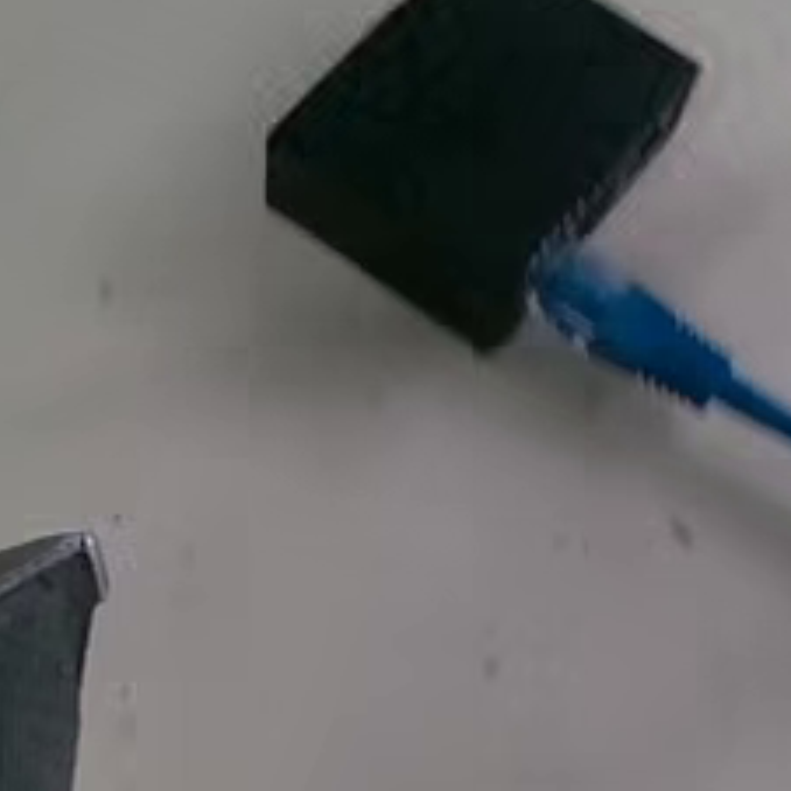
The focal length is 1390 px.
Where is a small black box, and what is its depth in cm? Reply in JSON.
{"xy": [498, 110], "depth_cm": 20.1}
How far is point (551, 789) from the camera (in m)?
0.18
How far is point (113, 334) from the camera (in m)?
0.19
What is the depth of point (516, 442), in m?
0.20
